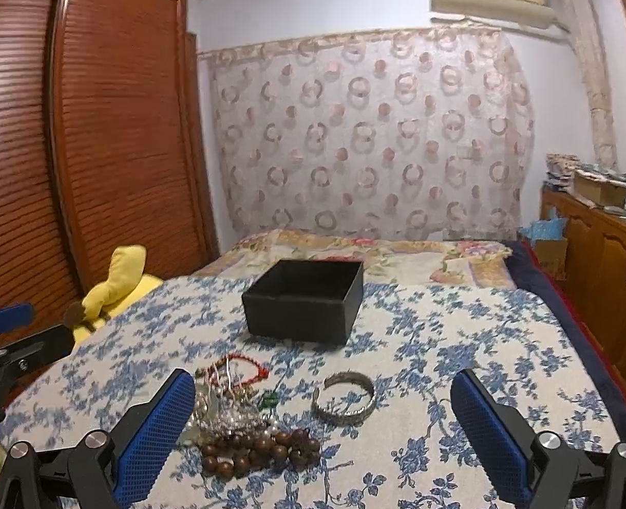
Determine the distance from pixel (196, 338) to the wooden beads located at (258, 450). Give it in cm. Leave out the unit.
22.3
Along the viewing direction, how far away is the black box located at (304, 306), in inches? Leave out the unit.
13.6
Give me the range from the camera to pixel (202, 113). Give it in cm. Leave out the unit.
216.5
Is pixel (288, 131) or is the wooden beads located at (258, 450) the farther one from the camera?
pixel (288, 131)
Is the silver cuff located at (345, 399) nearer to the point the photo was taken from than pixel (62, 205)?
yep
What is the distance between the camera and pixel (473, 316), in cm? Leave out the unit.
37.5
